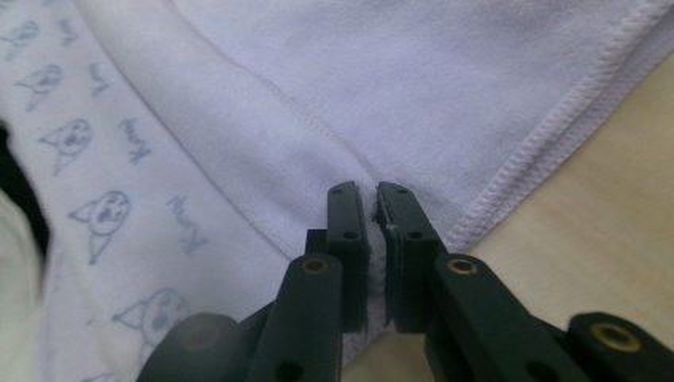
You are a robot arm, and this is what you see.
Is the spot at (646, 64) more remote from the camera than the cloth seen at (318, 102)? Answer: No.
